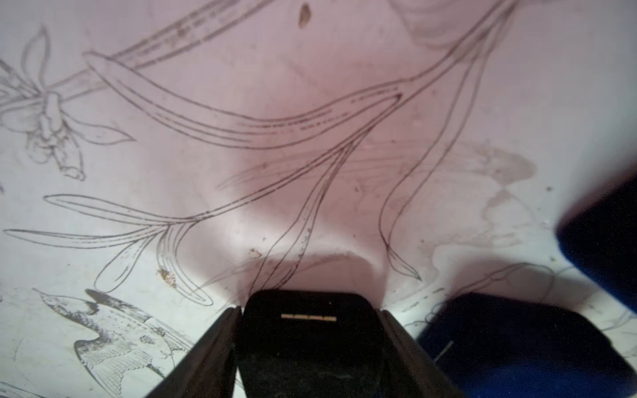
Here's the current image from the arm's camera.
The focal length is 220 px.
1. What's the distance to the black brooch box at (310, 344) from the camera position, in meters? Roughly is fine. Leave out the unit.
0.08
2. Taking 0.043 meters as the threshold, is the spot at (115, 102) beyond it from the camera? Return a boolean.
True
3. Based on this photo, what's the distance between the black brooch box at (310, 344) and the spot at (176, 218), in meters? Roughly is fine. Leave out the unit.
0.07
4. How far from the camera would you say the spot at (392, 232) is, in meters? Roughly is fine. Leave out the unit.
0.08
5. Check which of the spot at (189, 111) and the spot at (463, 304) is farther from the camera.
spot at (463, 304)
